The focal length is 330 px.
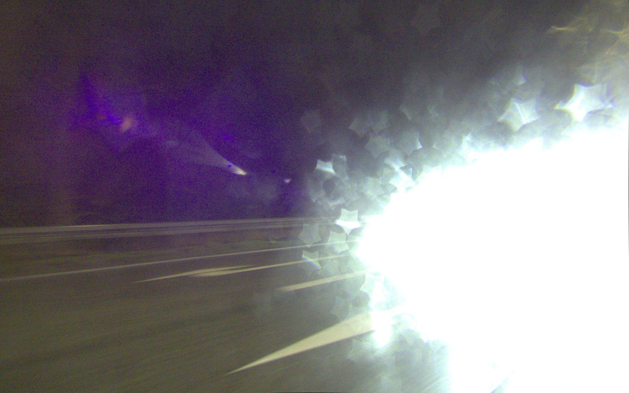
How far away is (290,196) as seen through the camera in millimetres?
16568

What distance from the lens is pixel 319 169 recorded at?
743 inches

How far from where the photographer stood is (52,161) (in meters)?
10.7

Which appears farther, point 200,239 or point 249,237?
point 249,237

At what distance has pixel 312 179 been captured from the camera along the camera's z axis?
1623 centimetres

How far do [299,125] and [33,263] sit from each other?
526 inches

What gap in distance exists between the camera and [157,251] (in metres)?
7.55

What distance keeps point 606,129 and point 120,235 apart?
53999 millimetres

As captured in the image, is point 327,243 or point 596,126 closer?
point 327,243

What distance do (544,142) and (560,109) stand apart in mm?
4595

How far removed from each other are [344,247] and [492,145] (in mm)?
41156

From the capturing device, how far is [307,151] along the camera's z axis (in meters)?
17.3

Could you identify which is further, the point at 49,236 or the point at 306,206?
the point at 306,206

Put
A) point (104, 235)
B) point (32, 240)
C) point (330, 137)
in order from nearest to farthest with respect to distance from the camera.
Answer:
point (32, 240), point (104, 235), point (330, 137)

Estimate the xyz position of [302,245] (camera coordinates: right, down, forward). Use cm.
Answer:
(-24, 152, 981)

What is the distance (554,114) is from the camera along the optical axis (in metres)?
42.5

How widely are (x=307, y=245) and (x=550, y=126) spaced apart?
47496 mm

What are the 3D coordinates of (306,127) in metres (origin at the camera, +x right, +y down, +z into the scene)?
(-0.18, -2.97, 15.38)

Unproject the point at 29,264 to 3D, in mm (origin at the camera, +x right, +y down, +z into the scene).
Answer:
(-5238, 1284, 6074)

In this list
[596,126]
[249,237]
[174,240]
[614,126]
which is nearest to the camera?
[174,240]

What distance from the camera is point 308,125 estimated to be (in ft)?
50.7

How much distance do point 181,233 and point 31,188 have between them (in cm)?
895

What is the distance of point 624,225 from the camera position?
523 inches
